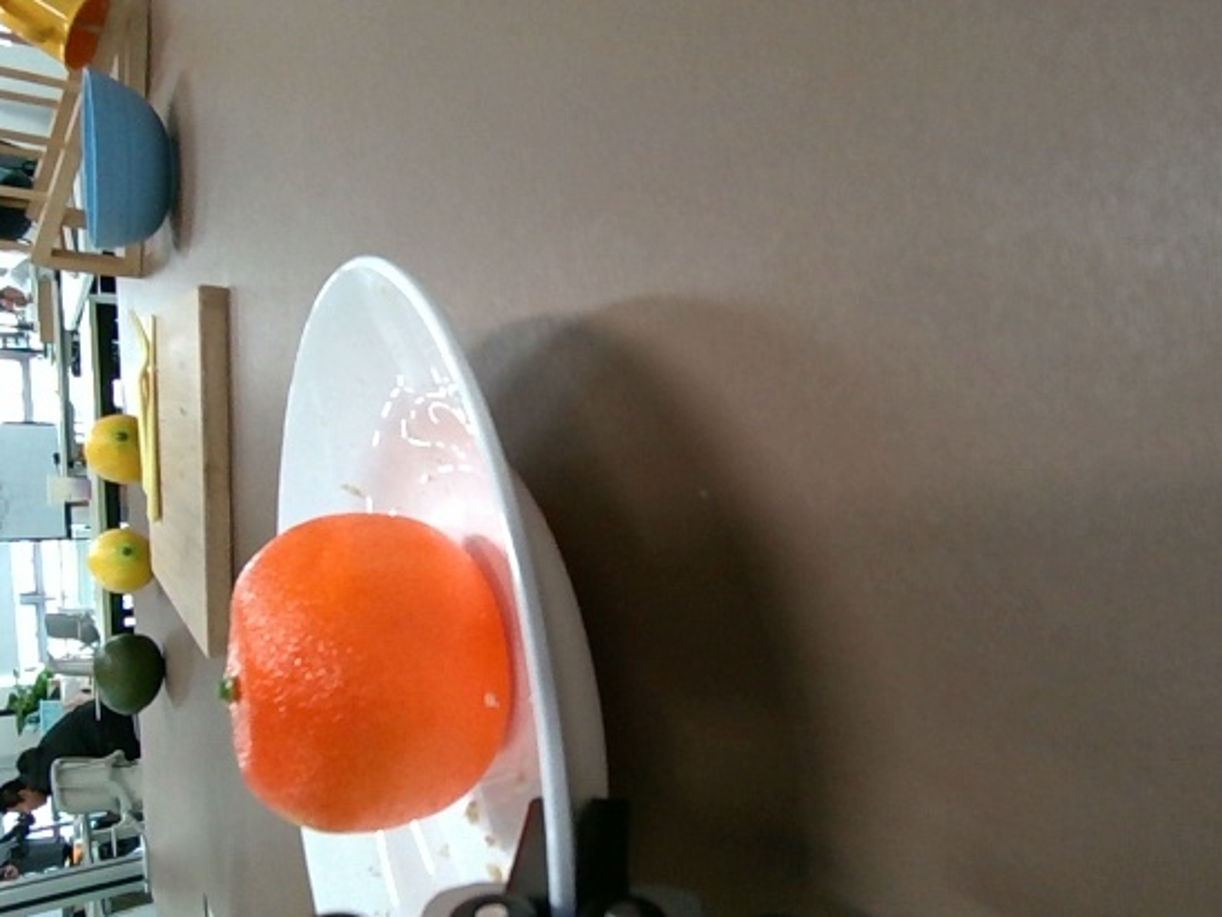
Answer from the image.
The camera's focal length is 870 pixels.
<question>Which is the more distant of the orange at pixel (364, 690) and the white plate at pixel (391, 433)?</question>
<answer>It would be the white plate.</answer>
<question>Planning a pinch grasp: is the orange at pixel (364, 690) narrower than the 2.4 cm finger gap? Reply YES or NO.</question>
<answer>NO</answer>
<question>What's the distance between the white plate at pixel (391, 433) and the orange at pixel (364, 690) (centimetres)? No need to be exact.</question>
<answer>It's about 8 cm.</answer>
